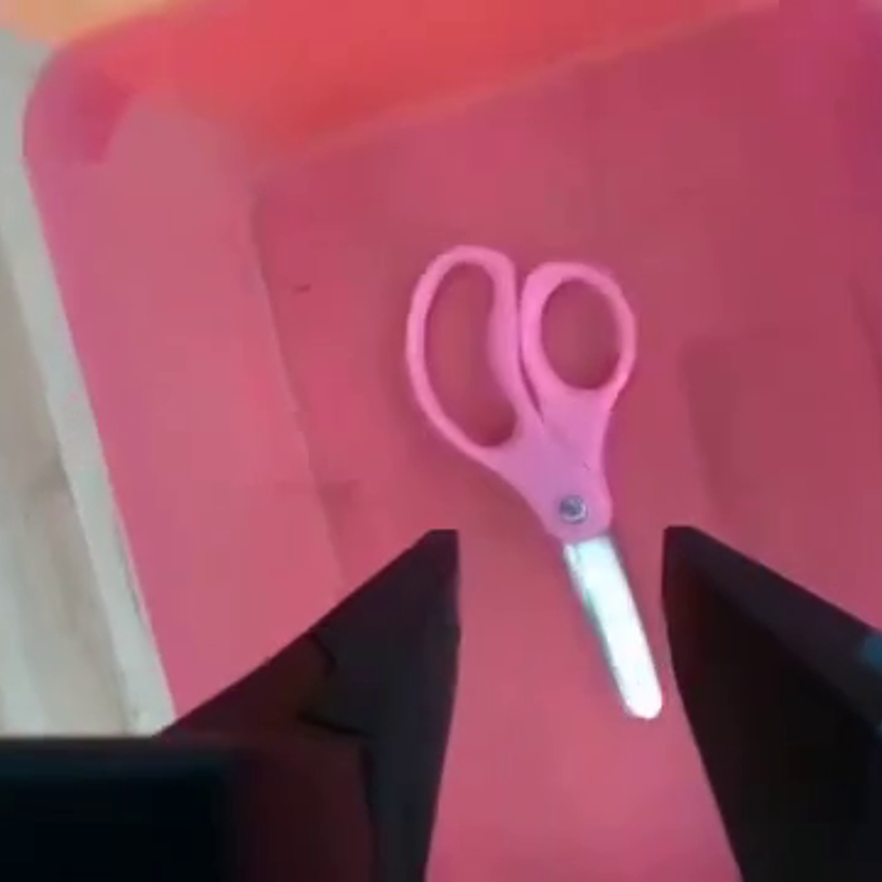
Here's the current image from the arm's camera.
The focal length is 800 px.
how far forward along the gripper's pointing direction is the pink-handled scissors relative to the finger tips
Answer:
around 84 mm
